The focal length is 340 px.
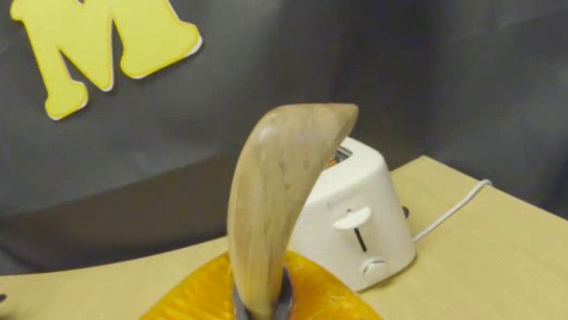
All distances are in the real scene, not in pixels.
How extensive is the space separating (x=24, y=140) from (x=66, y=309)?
40.5 cm

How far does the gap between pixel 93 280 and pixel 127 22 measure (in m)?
0.56

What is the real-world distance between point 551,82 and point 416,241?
0.42 meters

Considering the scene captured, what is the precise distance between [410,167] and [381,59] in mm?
224

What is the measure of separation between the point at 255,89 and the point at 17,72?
1.719ft

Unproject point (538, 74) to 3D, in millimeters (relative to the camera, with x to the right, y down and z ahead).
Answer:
(456, -152, 469)

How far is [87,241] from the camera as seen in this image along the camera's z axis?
0.63m

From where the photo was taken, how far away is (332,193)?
0.30m

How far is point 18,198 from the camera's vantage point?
2.006 feet

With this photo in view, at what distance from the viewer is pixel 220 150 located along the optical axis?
0.55 metres

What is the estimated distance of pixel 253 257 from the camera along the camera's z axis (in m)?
0.10

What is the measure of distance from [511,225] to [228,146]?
436 mm

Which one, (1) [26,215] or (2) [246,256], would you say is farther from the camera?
(1) [26,215]

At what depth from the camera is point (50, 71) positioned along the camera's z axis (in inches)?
20.85

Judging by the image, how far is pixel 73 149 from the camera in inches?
22.46

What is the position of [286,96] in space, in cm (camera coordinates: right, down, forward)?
(0.5, -11.0, 52.0)

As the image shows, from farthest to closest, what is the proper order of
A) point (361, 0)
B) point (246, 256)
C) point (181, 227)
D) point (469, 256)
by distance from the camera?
1. point (181, 227)
2. point (361, 0)
3. point (469, 256)
4. point (246, 256)

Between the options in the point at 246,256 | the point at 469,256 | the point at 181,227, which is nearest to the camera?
the point at 246,256

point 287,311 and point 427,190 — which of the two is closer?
point 287,311

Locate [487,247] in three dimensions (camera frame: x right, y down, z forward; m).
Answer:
(0.236, 0.120, 0.337)

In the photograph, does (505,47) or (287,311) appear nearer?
(287,311)

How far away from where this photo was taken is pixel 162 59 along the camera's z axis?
1.654 ft

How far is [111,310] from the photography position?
45.7 cm
